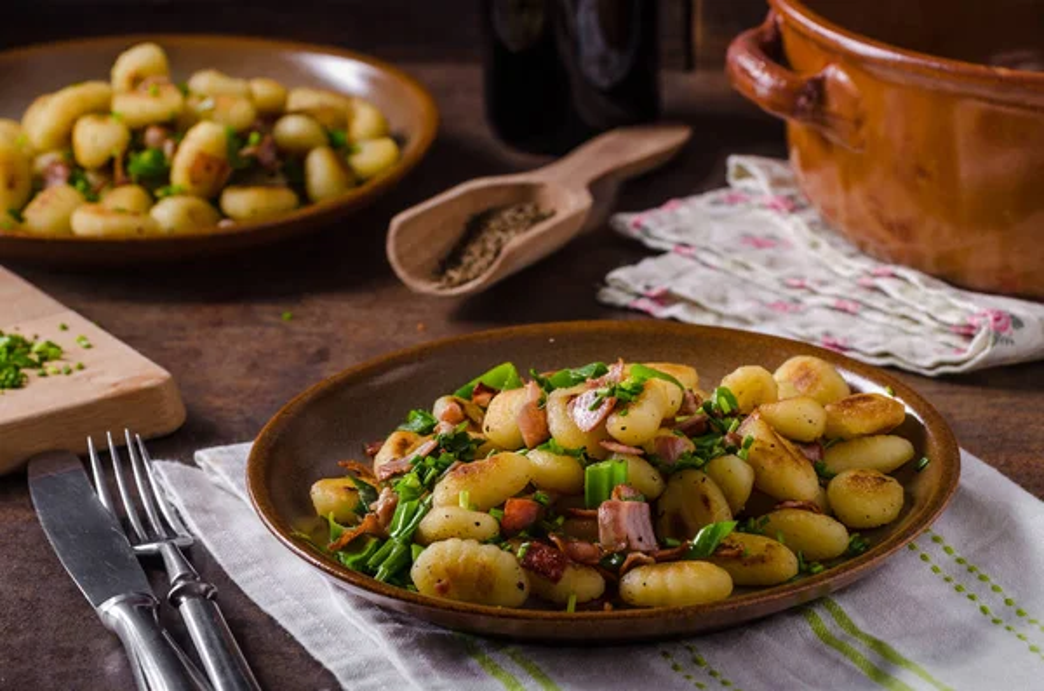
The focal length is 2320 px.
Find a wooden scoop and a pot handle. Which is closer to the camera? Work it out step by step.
Wooden scoop: at (542, 188), depth ≈ 112.8 cm
Pot handle: at (792, 87), depth ≈ 100.9 cm
Compare the depths: 100.9 < 112.8
Answer: pot handle
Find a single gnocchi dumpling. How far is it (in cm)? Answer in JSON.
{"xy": [470, 573], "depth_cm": 74.3}
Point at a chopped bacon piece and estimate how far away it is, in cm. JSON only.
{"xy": [533, 418], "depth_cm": 80.1}
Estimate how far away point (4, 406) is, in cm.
92.1
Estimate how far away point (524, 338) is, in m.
0.933
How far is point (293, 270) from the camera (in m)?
1.125
